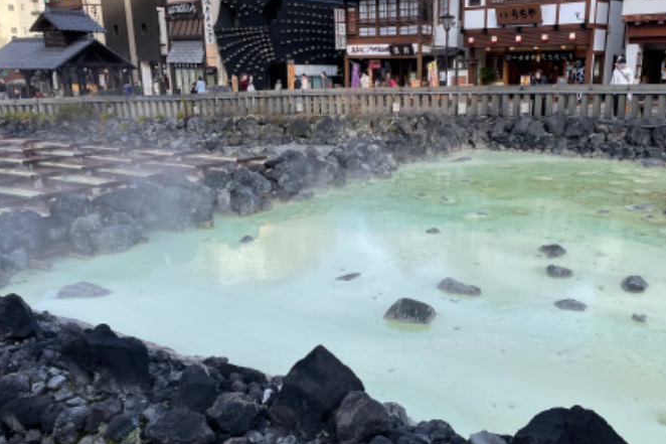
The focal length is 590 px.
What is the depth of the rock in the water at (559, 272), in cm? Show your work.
Edges: (545, 269), (572, 275)
True span ≈ 40.5 cm
Span in pixels = √((572 − 545)² + (275 − 269)²) = 28 px
Depth = focal length × true span ÷ span in pixels = 590 × 40.5 ÷ 28 = 853.4 cm
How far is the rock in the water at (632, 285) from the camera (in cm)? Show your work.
Edges: (620, 284), (647, 284)
True span ≈ 37.7 cm
Span in pixels = 647 − 620 = 27 px
Depth = focal length × true span ÷ span in pixels = 590 × 37.7 ÷ 27 = 823.8 cm
